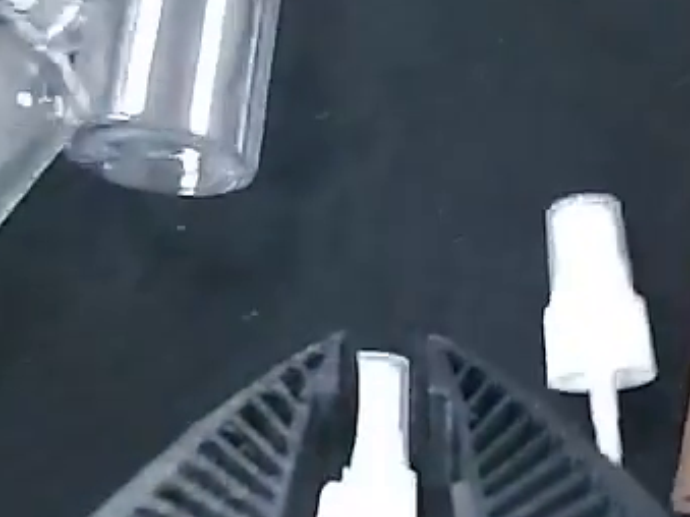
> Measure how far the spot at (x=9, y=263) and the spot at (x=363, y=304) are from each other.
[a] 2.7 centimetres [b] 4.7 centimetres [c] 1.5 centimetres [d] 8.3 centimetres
[d]
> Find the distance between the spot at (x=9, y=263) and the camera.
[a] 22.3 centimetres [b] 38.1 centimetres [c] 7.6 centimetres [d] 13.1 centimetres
[a]
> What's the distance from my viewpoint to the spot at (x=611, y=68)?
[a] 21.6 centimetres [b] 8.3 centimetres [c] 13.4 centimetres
[a]
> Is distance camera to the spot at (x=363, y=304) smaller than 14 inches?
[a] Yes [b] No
[a]
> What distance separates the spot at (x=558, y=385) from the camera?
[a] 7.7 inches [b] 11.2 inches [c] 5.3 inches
[a]
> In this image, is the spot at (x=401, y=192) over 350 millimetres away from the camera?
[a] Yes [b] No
[b]
